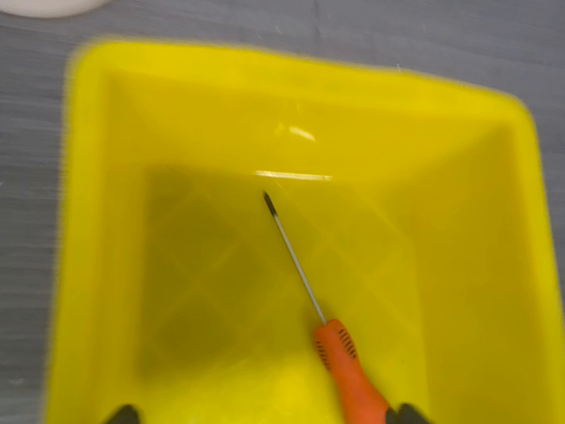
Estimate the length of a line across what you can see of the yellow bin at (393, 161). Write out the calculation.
Real size ~ 18.3 cm
Edge pixels: (57, 290), (558, 290)
Apparent size = 558 - 57 = 501 px
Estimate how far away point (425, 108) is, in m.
0.130
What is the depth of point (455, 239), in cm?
16.2
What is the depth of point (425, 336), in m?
0.183
